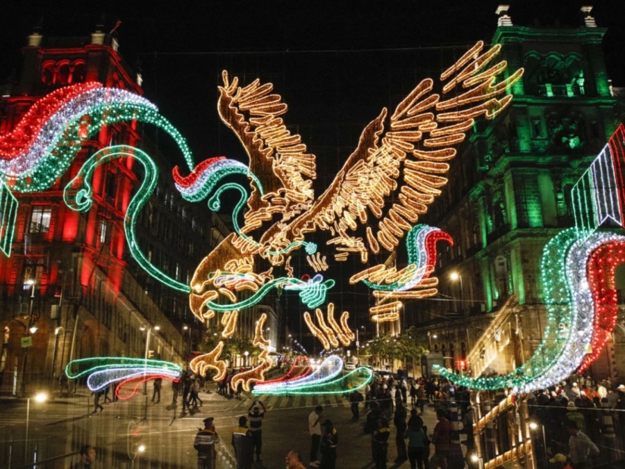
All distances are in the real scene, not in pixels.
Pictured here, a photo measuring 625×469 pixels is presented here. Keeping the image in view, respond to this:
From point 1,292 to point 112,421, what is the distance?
2051 centimetres

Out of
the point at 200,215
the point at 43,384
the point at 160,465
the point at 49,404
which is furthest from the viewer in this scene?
the point at 200,215

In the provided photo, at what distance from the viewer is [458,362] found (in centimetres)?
4644

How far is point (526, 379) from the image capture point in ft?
64.5

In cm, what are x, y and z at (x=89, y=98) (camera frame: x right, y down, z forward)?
(-856, -522, 1939)

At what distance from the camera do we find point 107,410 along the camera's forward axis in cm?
2241

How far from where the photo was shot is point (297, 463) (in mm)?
6965

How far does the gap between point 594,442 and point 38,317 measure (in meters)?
29.9

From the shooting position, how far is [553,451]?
492 inches

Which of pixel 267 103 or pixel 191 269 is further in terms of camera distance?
pixel 191 269

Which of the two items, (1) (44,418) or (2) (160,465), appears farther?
(1) (44,418)

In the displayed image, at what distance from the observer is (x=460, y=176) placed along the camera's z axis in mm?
53281

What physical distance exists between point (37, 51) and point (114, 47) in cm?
568

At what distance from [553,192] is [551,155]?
2917 millimetres

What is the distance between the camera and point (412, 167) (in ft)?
47.0

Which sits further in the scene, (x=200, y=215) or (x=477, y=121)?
(x=200, y=215)

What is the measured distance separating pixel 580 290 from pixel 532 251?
77.4ft

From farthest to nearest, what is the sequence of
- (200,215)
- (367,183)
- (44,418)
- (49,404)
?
(200,215) → (49,404) → (44,418) → (367,183)

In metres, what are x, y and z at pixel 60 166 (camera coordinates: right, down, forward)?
(-10.52, -2.84, 21.06)

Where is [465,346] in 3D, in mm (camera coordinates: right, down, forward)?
(14358, 10483, 47406)

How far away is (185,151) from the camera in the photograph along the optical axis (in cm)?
1345

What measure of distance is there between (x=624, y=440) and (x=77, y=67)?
42.3 m

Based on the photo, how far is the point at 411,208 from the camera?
46.5 feet
